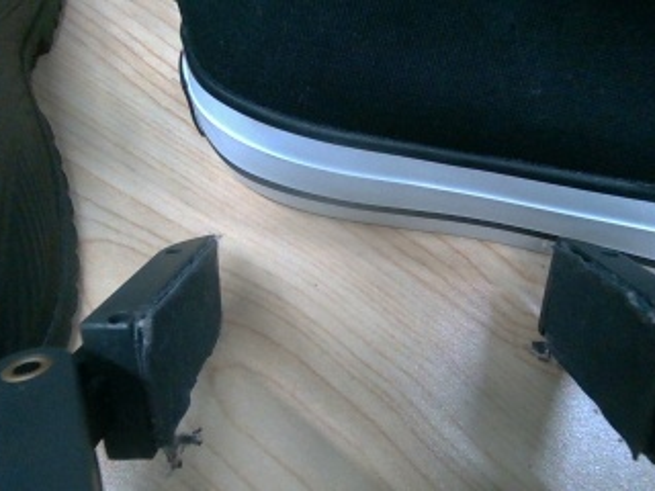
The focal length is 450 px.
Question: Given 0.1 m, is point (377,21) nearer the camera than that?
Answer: yes

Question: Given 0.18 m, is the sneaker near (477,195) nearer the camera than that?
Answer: yes

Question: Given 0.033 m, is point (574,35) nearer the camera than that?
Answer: no

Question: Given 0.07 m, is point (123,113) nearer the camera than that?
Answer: no

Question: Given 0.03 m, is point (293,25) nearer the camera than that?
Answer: no

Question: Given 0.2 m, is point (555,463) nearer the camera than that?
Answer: yes

